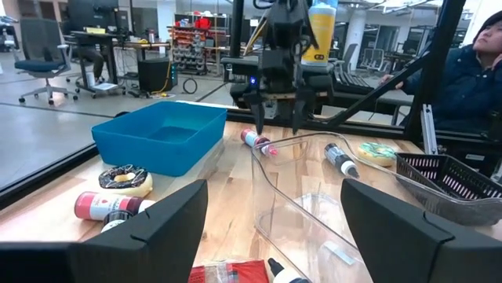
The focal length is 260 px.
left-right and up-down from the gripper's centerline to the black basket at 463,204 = 284 millimetres to the right and 145 millimetres down
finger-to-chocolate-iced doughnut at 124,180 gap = 337 millimetres
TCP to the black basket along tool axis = 207 millimetres
